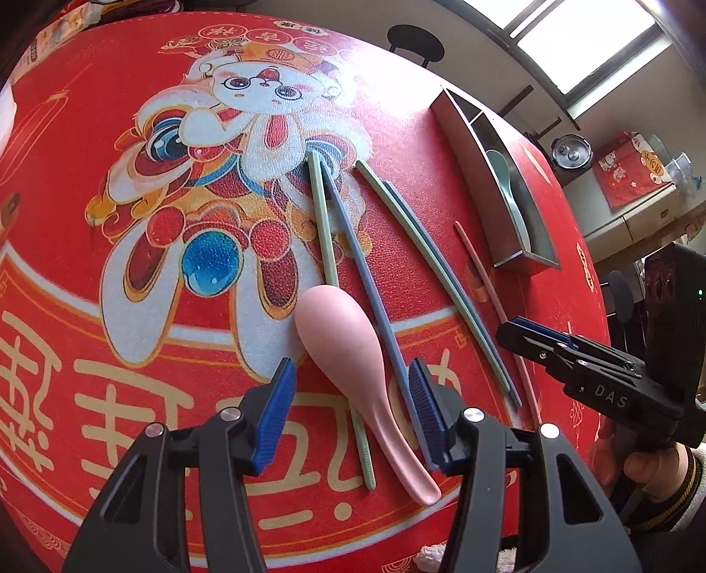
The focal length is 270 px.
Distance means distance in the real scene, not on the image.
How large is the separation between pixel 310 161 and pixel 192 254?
10.7cm

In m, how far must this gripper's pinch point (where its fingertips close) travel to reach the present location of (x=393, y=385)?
0.04

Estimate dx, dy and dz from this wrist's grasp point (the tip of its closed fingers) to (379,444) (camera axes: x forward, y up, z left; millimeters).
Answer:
(5, -51, -16)

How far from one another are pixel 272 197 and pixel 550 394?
330mm

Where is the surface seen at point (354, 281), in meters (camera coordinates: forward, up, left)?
(0.168, 0.007, -0.002)

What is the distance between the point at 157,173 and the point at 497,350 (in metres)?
0.29

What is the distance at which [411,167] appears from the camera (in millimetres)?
236

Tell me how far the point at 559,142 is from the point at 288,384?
6.029 ft

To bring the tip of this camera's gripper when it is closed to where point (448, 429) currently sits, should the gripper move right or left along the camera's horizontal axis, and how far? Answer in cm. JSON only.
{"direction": "right", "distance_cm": 3.0}

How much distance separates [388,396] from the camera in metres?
0.15

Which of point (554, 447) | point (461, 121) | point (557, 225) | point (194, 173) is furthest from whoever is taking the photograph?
point (557, 225)

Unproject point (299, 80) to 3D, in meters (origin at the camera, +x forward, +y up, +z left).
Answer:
(0.223, 0.230, 0.056)

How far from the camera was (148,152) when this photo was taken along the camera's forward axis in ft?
0.44

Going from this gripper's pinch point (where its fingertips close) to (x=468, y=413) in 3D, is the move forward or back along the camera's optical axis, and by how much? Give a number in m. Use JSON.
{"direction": "back", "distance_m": 0.056}

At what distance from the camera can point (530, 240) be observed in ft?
0.89

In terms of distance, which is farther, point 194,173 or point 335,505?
point 194,173

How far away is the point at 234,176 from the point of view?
0.513 ft

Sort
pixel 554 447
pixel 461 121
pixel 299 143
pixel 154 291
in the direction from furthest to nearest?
pixel 461 121, pixel 299 143, pixel 154 291, pixel 554 447

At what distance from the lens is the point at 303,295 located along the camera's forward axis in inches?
5.67

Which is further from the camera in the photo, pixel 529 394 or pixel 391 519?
pixel 529 394

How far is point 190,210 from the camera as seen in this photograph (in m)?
0.14

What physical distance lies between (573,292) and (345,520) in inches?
17.84

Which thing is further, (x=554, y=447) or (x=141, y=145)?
(x=141, y=145)

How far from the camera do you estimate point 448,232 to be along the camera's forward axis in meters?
0.22

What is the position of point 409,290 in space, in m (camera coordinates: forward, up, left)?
(0.183, 0.002, -0.040)

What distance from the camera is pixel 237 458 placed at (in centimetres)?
6.1

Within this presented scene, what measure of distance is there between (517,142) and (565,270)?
348mm
